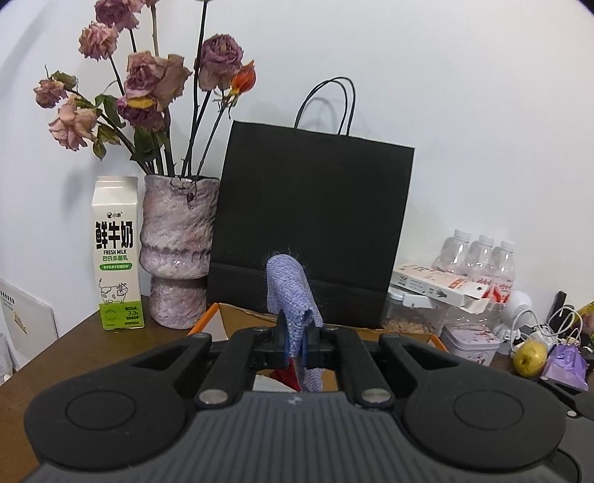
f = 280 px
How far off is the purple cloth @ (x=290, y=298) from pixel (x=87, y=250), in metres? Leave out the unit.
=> 0.62
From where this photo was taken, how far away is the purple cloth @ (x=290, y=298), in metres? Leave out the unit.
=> 0.12
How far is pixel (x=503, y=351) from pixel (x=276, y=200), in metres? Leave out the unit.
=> 0.55
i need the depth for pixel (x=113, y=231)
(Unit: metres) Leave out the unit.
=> 0.33
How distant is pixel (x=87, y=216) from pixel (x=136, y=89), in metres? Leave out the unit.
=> 0.40
